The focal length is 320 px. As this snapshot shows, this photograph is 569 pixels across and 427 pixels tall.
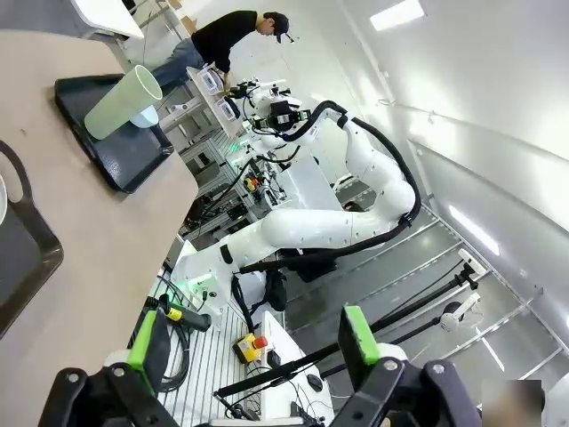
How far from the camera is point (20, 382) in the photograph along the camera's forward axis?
228 millimetres

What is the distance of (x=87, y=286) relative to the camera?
40.6cm

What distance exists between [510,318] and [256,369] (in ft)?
9.881

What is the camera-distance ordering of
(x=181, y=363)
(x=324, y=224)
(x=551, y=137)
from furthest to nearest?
(x=551, y=137) → (x=324, y=224) → (x=181, y=363)

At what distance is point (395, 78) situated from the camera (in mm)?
3373

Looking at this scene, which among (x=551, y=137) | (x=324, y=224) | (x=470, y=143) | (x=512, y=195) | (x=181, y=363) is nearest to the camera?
(x=181, y=363)

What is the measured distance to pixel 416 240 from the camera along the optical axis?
158.99 inches

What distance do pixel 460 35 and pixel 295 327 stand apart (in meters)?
3.577

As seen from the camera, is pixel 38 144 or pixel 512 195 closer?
pixel 38 144

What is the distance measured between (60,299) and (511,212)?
10.795ft

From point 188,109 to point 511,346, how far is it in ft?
11.797

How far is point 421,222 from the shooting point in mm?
4196

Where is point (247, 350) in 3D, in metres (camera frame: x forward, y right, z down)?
(0.997, -0.099, 0.427)

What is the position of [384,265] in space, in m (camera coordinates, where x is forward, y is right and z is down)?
(3.969, 1.370, 0.578)

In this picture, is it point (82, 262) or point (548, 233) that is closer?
point (82, 262)

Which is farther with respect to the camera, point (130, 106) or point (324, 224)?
point (324, 224)

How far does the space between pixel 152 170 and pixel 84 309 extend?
41.8 cm

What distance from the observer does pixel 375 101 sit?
4.161 m

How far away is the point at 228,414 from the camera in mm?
753

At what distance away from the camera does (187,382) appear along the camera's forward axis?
693mm

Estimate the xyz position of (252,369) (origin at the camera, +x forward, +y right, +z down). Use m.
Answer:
(0.990, -0.082, 0.493)

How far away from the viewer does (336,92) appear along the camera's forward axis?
4286 mm

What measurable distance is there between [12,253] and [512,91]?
2673 mm
